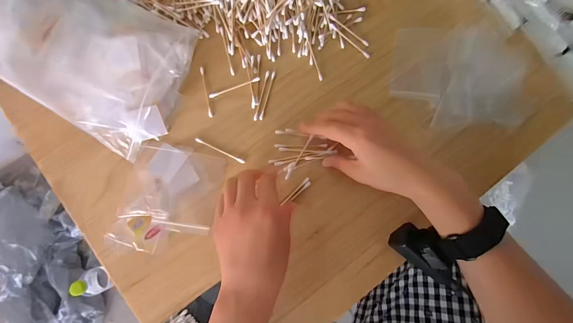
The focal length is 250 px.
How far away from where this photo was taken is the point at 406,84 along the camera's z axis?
354mm

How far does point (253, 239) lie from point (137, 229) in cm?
16.2

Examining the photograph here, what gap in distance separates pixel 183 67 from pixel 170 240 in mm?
220

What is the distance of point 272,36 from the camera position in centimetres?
34.7

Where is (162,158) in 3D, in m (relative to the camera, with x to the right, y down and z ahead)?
(-0.159, -0.003, 0.318)

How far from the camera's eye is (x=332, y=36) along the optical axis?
35.0 centimetres

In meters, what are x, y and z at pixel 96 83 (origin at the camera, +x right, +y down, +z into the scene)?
(-0.225, -0.092, 0.293)

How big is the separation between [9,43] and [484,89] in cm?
61.0

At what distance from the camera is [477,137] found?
354 mm

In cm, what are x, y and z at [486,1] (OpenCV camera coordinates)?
(30.3, -24.1, 37.4)

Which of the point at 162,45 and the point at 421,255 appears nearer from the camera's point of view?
the point at 421,255

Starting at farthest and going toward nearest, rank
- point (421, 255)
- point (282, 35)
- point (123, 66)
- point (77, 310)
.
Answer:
point (77, 310) → point (282, 35) → point (123, 66) → point (421, 255)

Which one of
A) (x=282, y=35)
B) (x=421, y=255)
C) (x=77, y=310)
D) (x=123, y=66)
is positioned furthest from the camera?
(x=77, y=310)

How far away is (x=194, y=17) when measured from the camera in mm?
342

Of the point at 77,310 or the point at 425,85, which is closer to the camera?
the point at 425,85

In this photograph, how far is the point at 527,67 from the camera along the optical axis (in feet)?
1.202

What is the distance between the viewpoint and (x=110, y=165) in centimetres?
31.8

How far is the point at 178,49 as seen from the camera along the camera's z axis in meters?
0.304

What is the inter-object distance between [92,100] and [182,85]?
0.339 ft

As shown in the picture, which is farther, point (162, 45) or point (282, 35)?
point (282, 35)

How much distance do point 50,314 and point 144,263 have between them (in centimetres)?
75.2

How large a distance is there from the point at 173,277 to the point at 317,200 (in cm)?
20.6

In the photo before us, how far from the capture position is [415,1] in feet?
1.225
